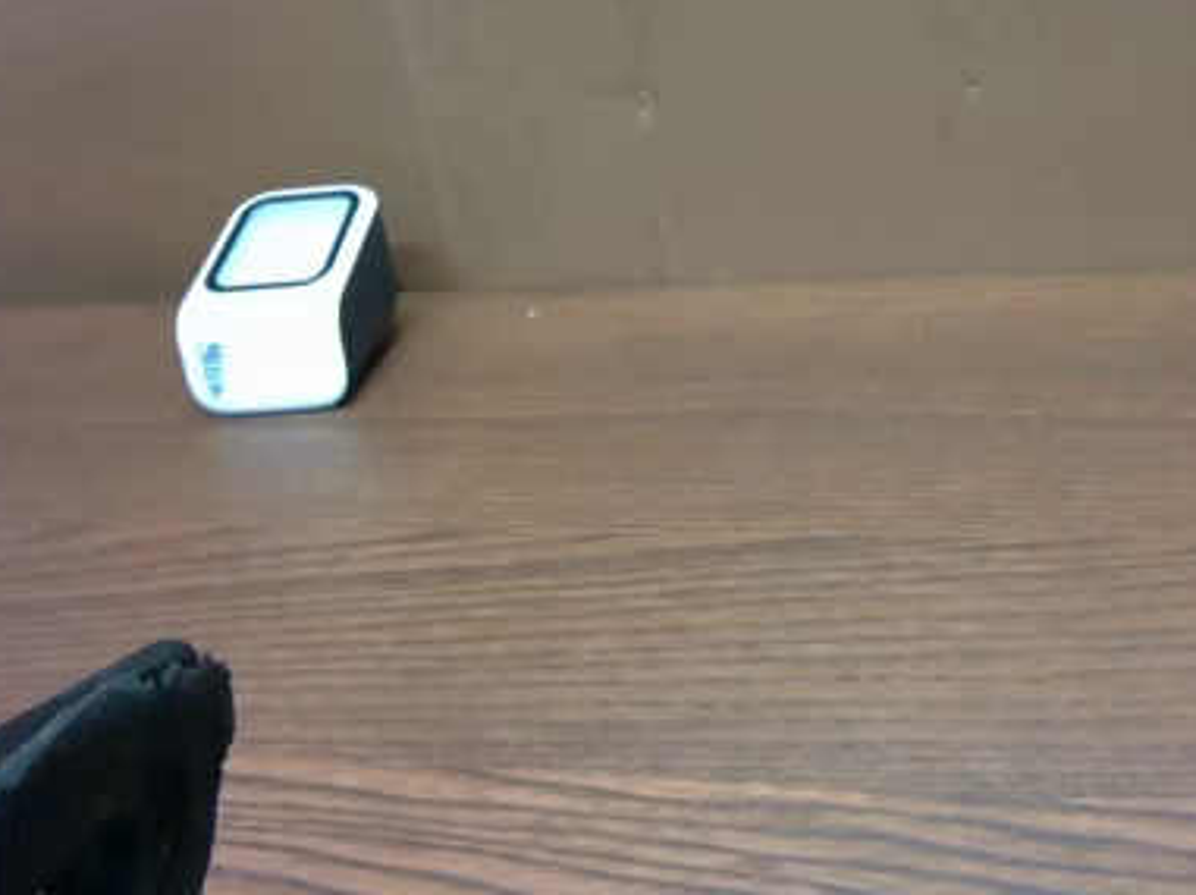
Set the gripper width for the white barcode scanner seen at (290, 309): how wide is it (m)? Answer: 0.112 meters
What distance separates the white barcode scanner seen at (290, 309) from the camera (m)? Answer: 0.531 meters
